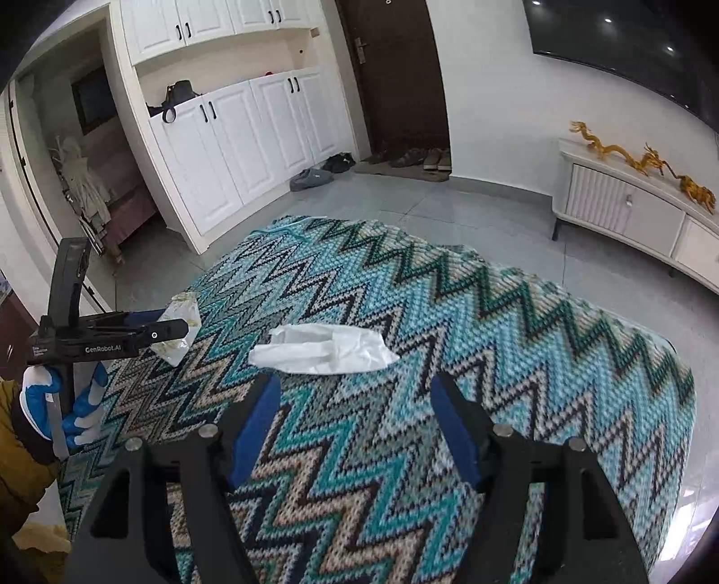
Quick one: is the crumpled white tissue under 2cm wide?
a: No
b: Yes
a
